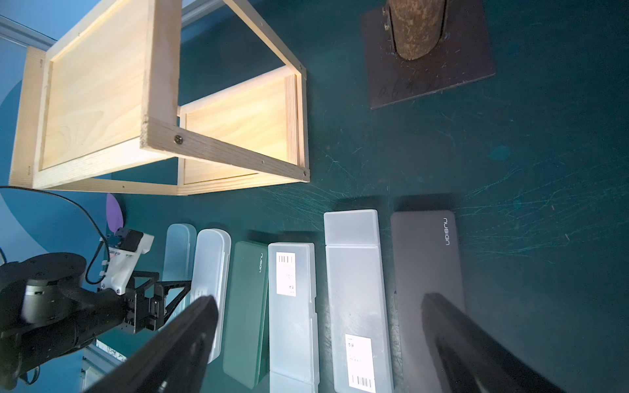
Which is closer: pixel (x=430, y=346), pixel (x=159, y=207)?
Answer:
pixel (x=430, y=346)
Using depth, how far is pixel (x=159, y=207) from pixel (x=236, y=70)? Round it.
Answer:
14 inches
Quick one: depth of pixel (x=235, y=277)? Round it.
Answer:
15 inches
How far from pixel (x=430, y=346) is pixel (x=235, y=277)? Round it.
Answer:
13 inches
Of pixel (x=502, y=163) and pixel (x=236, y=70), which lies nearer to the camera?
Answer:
pixel (x=502, y=163)
